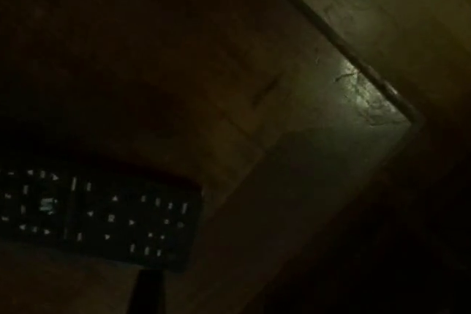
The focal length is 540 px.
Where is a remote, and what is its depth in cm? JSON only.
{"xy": [62, 193], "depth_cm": 30.7}
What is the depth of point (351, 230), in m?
1.154
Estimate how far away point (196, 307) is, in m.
0.369
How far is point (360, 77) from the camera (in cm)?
32.1
